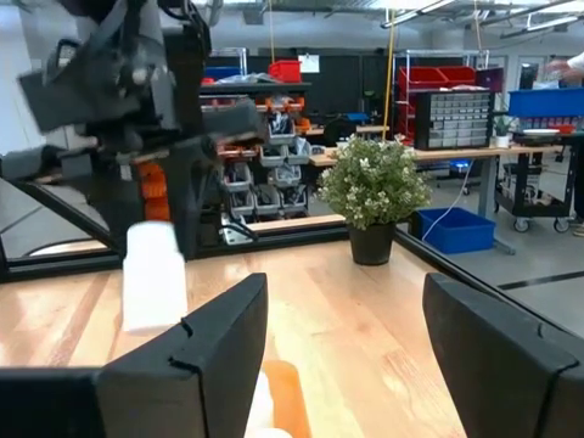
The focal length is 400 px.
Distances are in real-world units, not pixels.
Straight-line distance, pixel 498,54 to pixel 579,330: 4.37 metres.
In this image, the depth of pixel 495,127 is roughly 2.96 metres.
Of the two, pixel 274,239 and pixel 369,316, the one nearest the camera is pixel 369,316.
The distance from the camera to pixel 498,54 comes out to 4.99 metres.
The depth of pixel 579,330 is 1.79 metres.
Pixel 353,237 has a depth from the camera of 0.66 metres.
